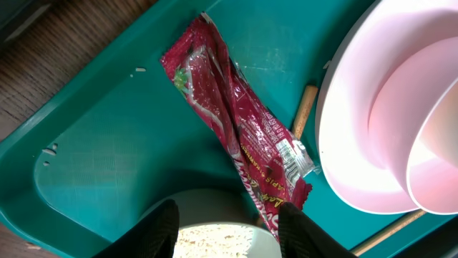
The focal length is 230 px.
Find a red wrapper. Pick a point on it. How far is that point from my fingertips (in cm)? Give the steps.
Where the fingertips would meet: pixel (227, 212), depth ≈ 9.5 cm
Red wrapper: pixel (273, 162), depth ≈ 14.7 cm
Ahead = object depth - fingertip depth = 14.7 - 9.5 = 5.2 cm
Right of the fingertips ≈ 2.8 cm
Down from the fingertips ≈ -1.3 cm
Distance = √(ahead² + right² + down²) = √(5.2² + 2.8² + (-1.3)²) = 6.0 cm
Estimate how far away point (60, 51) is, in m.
0.121
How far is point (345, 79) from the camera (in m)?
0.133
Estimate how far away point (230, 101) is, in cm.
12.1
